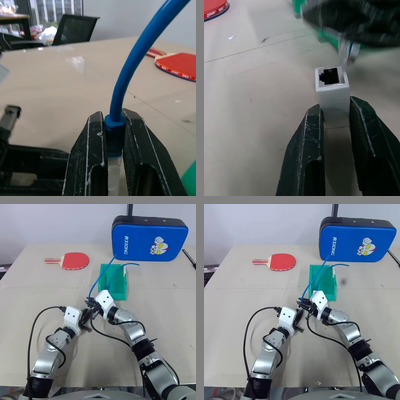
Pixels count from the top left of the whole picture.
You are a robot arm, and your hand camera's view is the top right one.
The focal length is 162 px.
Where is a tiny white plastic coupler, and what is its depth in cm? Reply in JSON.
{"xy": [332, 91], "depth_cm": 8.3}
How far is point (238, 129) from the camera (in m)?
0.110
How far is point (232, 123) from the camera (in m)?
0.115
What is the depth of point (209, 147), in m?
0.103
